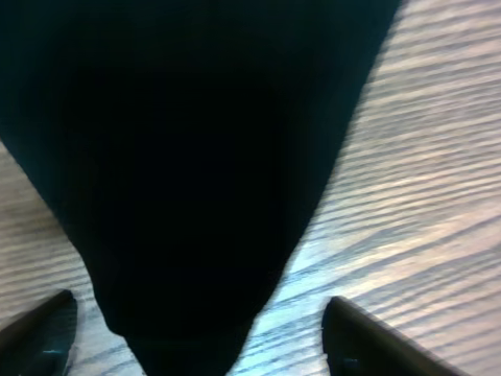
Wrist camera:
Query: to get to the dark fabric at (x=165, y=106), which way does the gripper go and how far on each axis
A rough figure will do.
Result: 10 mm left, 51 mm up, 25 mm forward
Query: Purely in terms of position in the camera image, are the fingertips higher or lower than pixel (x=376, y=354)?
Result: higher
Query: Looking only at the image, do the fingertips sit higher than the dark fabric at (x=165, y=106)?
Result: no
